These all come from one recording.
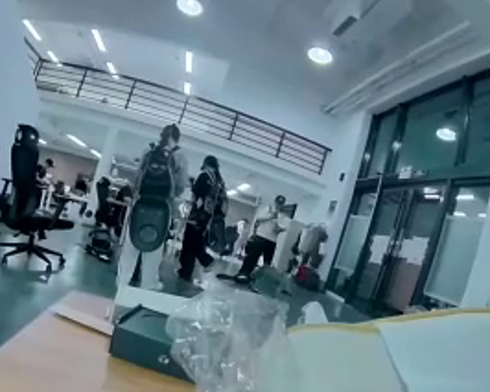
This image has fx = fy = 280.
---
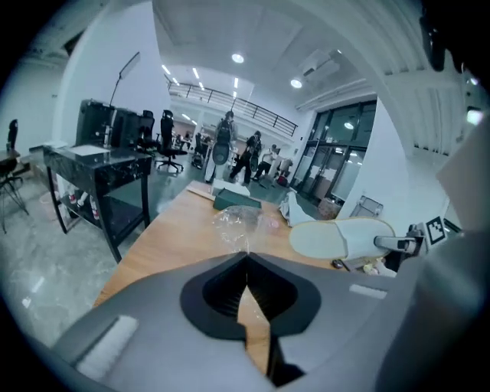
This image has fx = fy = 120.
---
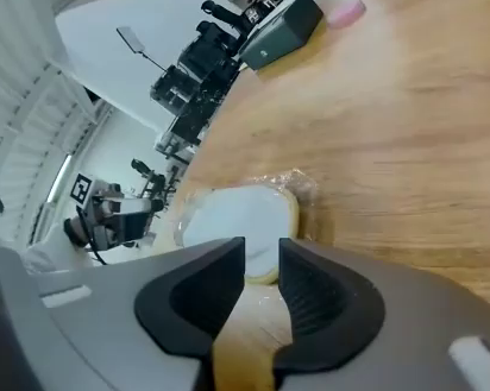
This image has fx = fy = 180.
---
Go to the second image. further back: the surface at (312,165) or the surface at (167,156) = the surface at (312,165)
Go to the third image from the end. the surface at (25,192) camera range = 190 cm
